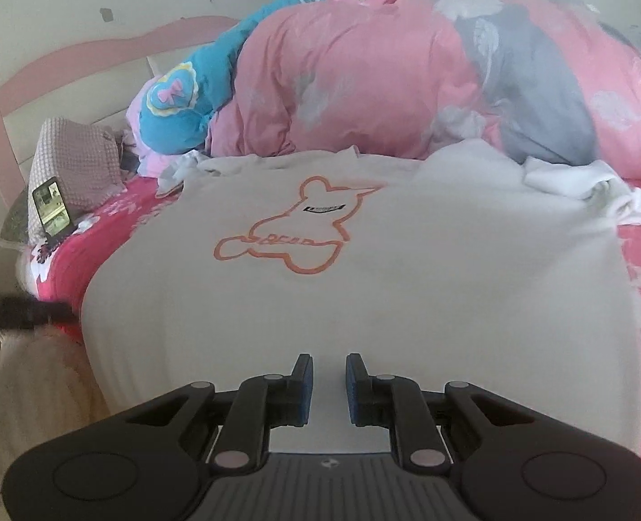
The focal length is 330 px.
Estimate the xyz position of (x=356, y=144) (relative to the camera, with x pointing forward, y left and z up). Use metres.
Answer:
(0.480, -0.053, 0.174)

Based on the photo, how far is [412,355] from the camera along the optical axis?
179 millimetres

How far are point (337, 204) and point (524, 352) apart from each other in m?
0.240

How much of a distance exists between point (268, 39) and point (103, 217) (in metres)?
0.468

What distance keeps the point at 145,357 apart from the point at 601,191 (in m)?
0.451

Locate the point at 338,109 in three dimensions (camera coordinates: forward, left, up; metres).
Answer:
(0.453, -0.024, 0.220)

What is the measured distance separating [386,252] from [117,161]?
874 millimetres

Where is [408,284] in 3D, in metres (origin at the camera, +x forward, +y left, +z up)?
(0.227, -0.061, -0.017)

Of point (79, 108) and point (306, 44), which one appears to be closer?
point (306, 44)

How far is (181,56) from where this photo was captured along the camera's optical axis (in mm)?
1176

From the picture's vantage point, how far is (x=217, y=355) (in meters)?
0.213

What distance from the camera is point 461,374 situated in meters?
0.161

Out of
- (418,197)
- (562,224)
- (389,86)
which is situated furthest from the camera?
(389,86)

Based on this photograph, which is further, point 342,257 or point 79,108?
point 79,108

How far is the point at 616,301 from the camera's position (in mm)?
162

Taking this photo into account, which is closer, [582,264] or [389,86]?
[582,264]

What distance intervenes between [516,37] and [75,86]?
1277 millimetres

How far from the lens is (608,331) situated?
14.6 centimetres

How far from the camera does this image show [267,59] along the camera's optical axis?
460 mm

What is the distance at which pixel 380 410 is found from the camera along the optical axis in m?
0.091

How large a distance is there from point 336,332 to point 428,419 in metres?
0.137

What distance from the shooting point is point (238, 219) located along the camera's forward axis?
37.2 cm

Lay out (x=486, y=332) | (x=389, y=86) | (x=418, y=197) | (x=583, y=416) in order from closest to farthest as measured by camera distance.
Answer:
(x=583, y=416)
(x=486, y=332)
(x=418, y=197)
(x=389, y=86)
